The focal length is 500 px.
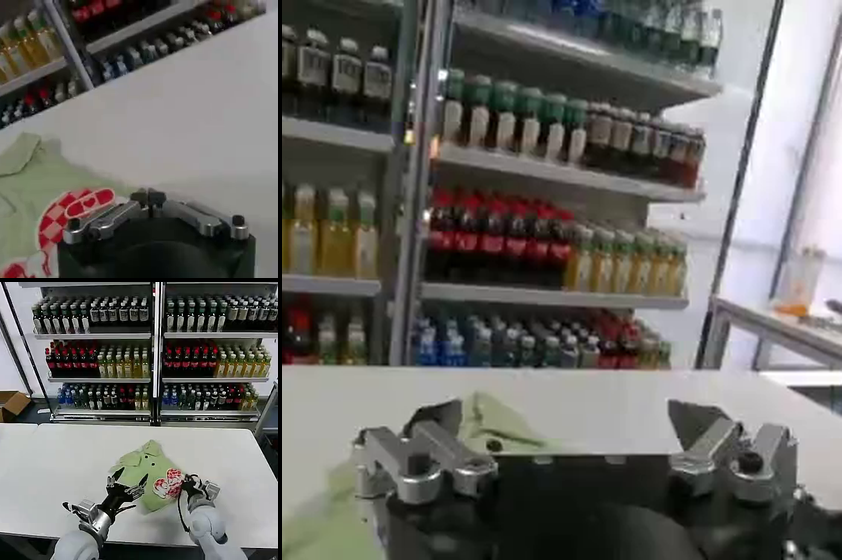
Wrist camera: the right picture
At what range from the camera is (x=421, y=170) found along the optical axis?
116.2cm

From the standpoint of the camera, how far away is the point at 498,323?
1519 millimetres

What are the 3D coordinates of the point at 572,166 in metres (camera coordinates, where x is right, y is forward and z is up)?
(0.026, 1.460, 0.327)

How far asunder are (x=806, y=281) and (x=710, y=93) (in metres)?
0.67

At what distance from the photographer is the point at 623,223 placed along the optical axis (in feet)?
6.20

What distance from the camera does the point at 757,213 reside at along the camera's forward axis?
8.265 feet

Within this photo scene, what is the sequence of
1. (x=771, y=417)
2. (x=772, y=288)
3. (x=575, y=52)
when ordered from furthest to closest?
(x=772, y=288), (x=575, y=52), (x=771, y=417)

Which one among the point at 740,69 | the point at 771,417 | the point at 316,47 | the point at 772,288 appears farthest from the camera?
the point at 772,288

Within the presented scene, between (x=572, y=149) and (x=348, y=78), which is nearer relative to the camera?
(x=348, y=78)

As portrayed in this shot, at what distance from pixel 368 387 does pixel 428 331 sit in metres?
0.87

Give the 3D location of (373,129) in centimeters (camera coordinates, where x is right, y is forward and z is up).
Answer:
(-46.6, 122.4, 37.1)

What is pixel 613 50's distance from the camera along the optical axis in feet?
4.88

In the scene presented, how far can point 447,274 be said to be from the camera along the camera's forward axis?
53.50 inches

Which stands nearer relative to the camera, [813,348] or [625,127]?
[813,348]

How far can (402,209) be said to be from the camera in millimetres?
1162

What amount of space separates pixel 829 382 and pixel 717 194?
5.049 feet

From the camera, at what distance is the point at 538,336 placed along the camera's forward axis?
155.3cm

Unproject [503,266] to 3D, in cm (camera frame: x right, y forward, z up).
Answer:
(-16.8, 142.4, 3.6)

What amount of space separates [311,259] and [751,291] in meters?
2.14

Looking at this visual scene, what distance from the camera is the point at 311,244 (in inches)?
46.31

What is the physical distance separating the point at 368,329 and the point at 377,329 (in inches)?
4.58

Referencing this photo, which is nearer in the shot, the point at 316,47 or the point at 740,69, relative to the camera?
the point at 316,47

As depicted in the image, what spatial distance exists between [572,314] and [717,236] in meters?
1.04
